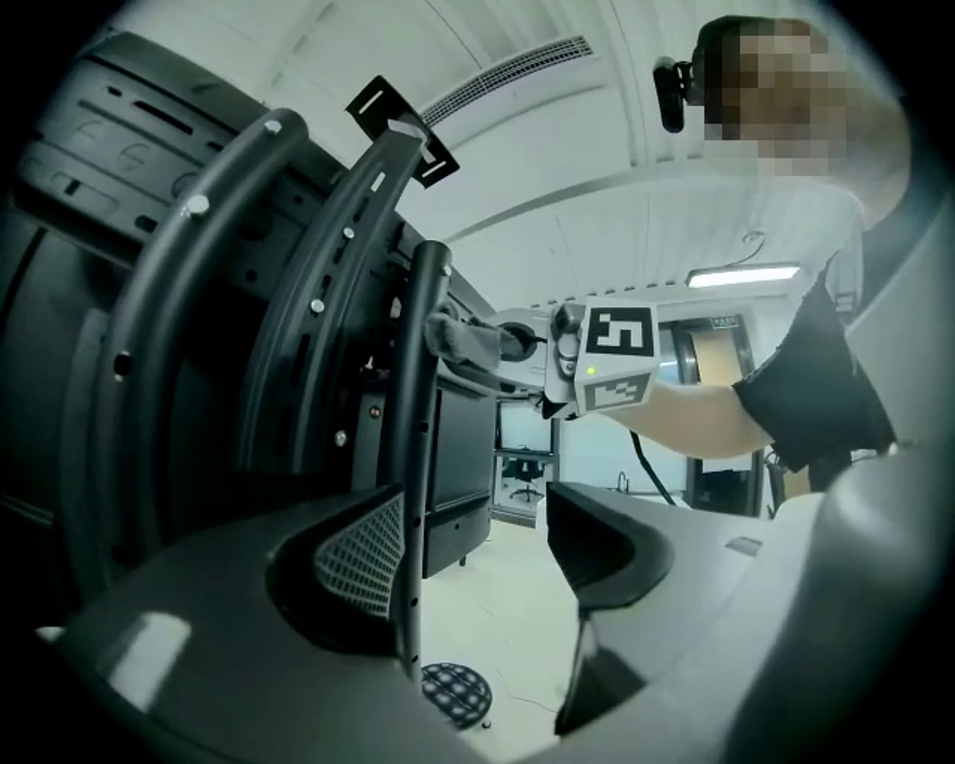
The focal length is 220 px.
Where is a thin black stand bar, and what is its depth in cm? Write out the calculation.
Pixel: (403, 457)
Edges: (380, 460), (429, 464)
Apparent size = sqrt((429 - 380)^2 + (464 - 460)^2) = 49 px
True size: about 4.7 cm
Distance = focal length * true size / apparent size = 220 * 4.7 / 49 = 21.1 cm
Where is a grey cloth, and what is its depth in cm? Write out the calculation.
Pixel: (479, 343)
Edges: (426, 321), (501, 358)
Apparent size = sqrt((501 - 426)^2 + (358 - 321)^2) = 84 px
True size: about 7.2 cm
Distance = focal length * true size / apparent size = 220 * 7.2 / 84 = 18.9 cm
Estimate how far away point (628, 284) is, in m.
2.316
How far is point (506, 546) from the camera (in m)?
2.220
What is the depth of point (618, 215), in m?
1.455
